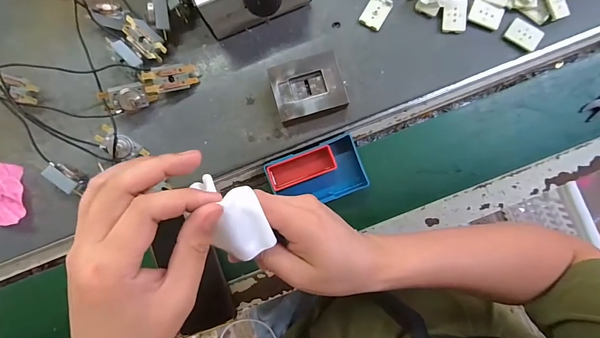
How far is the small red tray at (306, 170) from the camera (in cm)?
41.7
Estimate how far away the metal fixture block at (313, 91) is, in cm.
39.7
